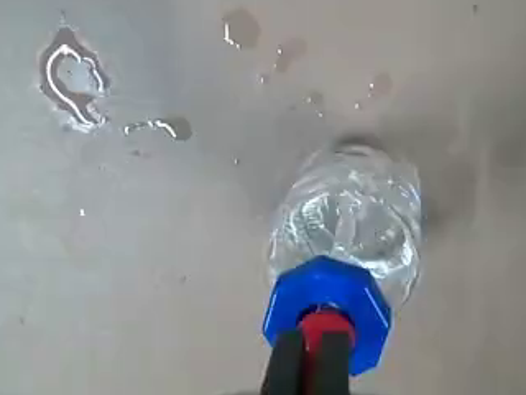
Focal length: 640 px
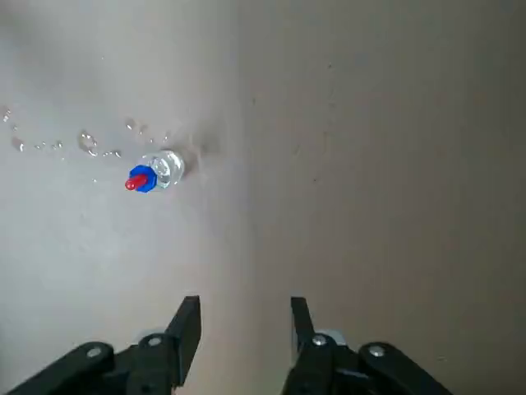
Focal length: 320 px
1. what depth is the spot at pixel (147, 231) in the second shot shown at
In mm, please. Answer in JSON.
{"result_mm": 540}
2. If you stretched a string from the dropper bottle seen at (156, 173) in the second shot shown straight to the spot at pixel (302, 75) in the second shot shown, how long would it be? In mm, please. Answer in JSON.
{"result_mm": 251}
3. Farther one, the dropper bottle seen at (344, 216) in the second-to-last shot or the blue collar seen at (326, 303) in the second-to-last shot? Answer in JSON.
{"result": "dropper bottle"}
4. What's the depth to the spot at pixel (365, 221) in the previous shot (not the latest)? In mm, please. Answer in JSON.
{"result_mm": 208}
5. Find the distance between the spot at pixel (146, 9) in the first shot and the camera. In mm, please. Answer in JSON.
{"result_mm": 272}
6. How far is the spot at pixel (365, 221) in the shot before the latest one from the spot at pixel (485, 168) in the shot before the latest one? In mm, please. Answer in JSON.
{"result_mm": 81}
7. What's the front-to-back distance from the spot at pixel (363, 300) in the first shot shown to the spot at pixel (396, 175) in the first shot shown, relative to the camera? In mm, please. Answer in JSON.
{"result_mm": 73}
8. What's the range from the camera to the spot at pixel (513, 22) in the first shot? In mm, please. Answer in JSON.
{"result_mm": 238}
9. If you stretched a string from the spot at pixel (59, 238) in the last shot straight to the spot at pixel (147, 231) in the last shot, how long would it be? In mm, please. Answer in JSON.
{"result_mm": 162}
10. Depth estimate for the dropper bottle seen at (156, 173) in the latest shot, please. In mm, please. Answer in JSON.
{"result_mm": 419}
